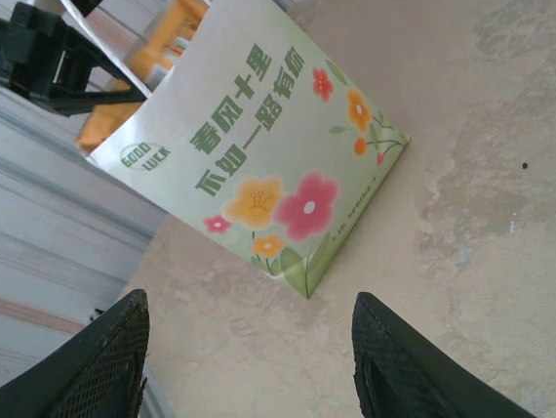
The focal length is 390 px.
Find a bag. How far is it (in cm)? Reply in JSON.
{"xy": [258, 145], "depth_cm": 29.4}
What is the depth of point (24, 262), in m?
0.69
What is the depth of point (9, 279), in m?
0.68
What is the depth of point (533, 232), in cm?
28.6
